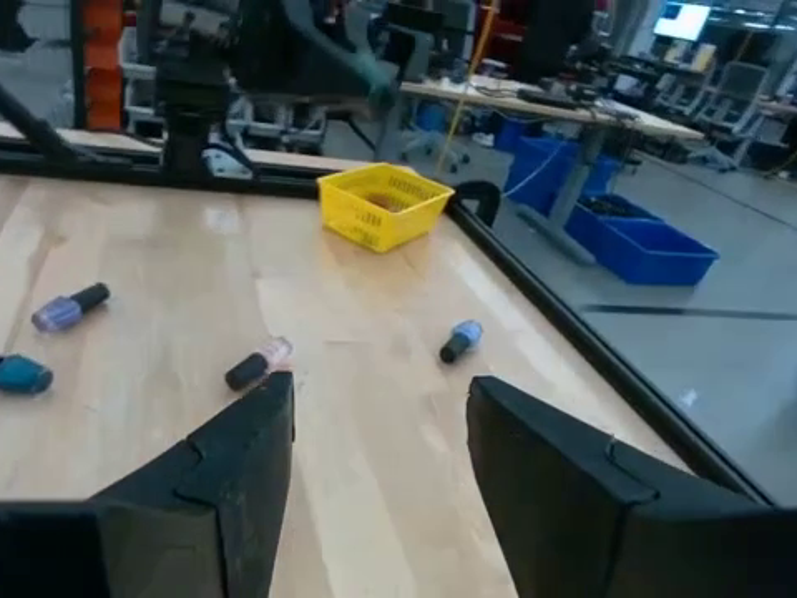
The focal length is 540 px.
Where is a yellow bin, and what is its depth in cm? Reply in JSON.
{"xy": [367, 221], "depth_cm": 59.4}
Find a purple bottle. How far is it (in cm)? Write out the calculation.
Location: (62, 313)
Opposite edges: (35, 326), (109, 289)
Size in the image = √((109 − 35)² + (326 − 289)²) = 83 px
Physical size ≈ 6.2 cm
Depth = focal length × physical size / size in the image = 540 × 6.2 / 83 = 40.3 cm
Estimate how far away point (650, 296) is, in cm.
271.4
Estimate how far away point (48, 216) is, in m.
0.542
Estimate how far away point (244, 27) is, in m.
0.295
